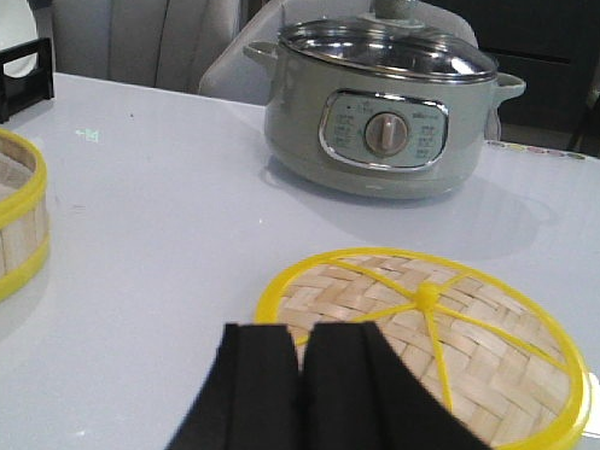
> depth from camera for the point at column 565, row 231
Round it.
Maybe 62 centimeters.
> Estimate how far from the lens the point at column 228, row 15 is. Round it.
It's 137 centimeters away.
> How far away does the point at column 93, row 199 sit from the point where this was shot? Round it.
It's 55 centimeters away.
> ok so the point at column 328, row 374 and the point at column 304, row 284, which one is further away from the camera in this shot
That would be the point at column 304, row 284.
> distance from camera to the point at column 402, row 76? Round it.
About 54 centimeters from the camera.
